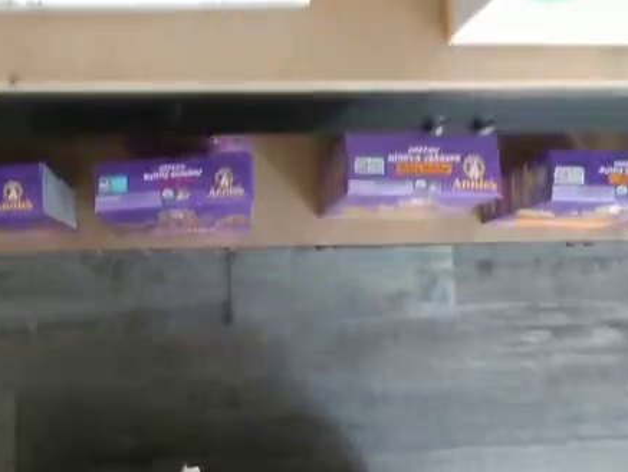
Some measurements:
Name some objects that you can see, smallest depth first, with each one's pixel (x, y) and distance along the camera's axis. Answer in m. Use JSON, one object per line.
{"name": "purple snack box", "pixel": [214, 192], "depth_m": 0.753}
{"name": "purple snack box", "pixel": [411, 174], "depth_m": 0.767}
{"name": "purple snack box", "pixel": [160, 146], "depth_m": 0.913}

